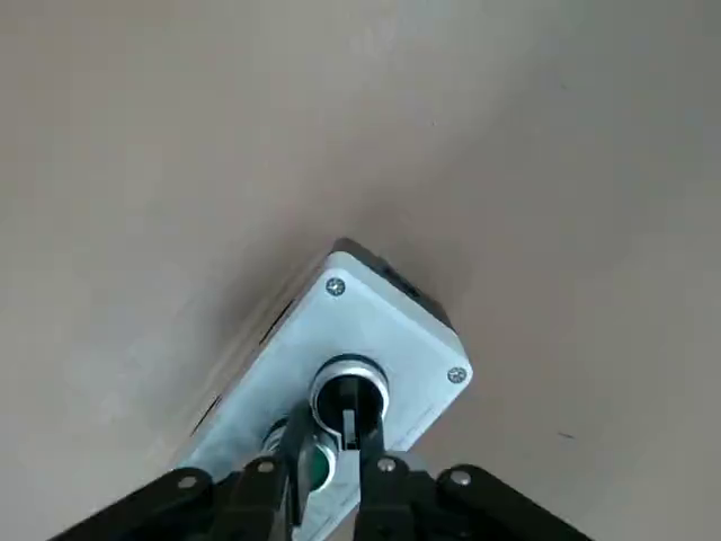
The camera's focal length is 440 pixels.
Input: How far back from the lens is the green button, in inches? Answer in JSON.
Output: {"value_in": 6.3}
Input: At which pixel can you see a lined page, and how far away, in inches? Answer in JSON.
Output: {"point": null, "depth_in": null}
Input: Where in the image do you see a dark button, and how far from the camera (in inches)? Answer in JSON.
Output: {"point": [349, 381], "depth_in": 6.2}
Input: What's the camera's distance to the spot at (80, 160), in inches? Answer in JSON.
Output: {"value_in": 8.3}
